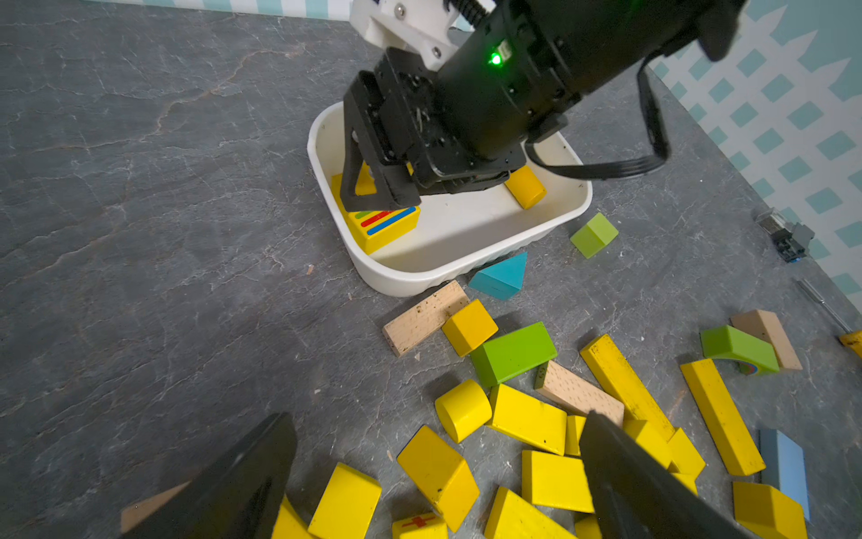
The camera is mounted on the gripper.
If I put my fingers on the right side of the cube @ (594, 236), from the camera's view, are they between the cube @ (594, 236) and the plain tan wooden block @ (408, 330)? no
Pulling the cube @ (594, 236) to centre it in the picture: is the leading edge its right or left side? left
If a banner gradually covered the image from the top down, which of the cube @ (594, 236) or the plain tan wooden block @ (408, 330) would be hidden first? the cube
